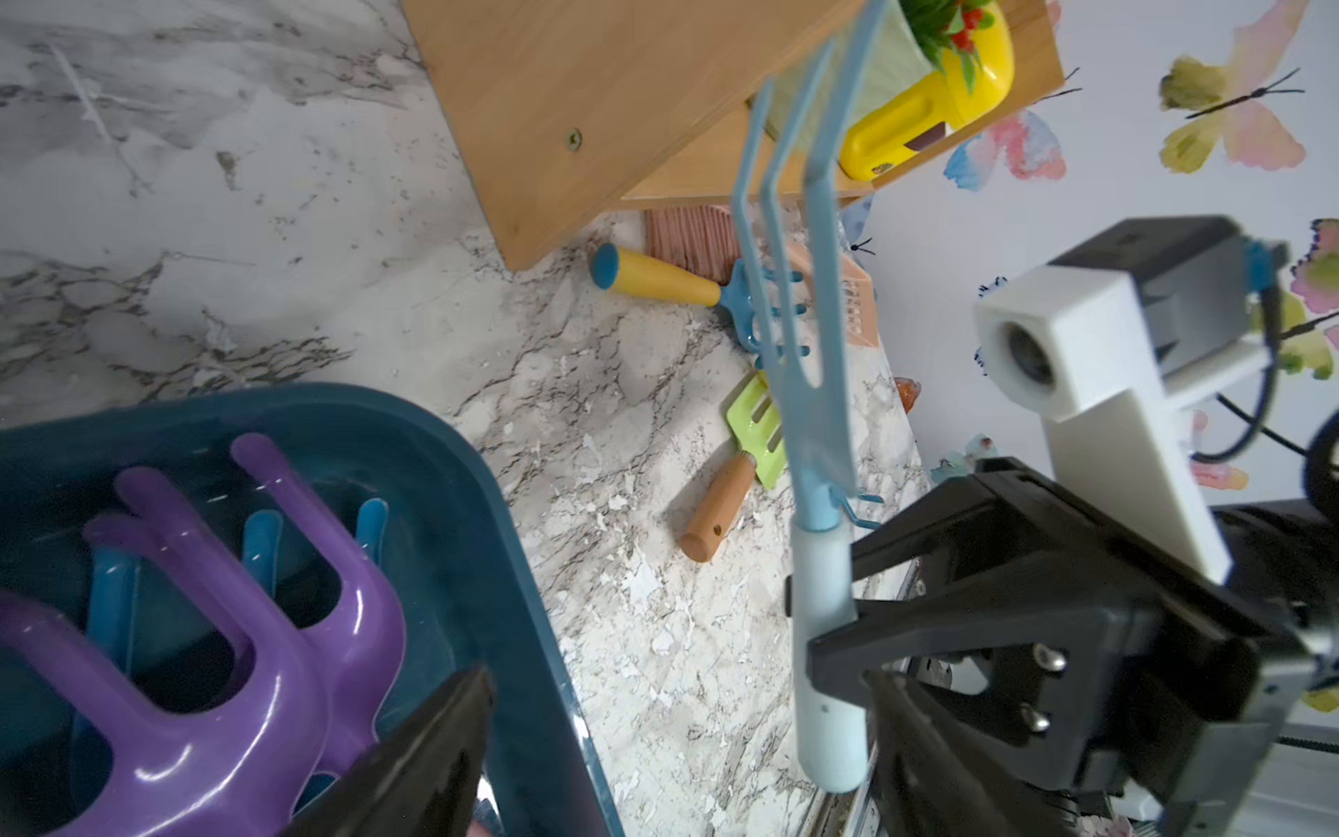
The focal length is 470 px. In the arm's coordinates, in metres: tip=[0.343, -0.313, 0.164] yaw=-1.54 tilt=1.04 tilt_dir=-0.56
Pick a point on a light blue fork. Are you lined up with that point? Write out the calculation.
Light blue fork: at (830, 722)
Going straight down, the gripper lands at: (439, 647)
Error right in the image ≈ 0.065 m
Error up in the image ≈ -0.014 m
Image right, in the arm's axes = (cos(yaw), sin(yaw)) = (cos(-1.54), sin(-1.54)) = (0.031, -1.000)
Image up, in the arm's axes = (-sin(yaw), cos(yaw)) = (1.000, 0.031)
Move = error right * image right + error up * image up = 0.065 * (0.031, -1.000) + (-0.014) * (1.000, 0.031) = (-0.012, -0.065) m
Target = tip + move = (0.343, -0.313) + (-0.012, -0.065) = (0.331, -0.378) m
Distance to move = sqrt((-0.012)^2 + (-0.065)^2) = 0.066 m
Lined up (within 0.02 m)? 0.066 >= 0.02, so no
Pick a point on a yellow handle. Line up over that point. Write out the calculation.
Yellow handle: at (625, 271)
Going straight down, the gripper lands at: (439, 647)
Error right in the image ≈ 0.066 m
Error up in the image ≈ 0.188 m
Image right, in the arm's axes = (cos(yaw), sin(yaw)) = (cos(-1.54), sin(-1.54)) = (0.031, -1.000)
Image up, in the arm's axes = (-sin(yaw), cos(yaw)) = (1.000, 0.031)
Move = error right * image right + error up * image up = 0.066 * (0.031, -1.000) + 0.188 * (1.000, 0.031) = (0.190, -0.060) m
Target = tip + move = (0.343, -0.313) + (0.190, -0.060) = (0.533, -0.373) m
Distance to move = sqrt(0.190^2 + (-0.060)^2) = 0.199 m
Lined up to begin with (within 0.02 m)? 0.199 >= 0.02, so no
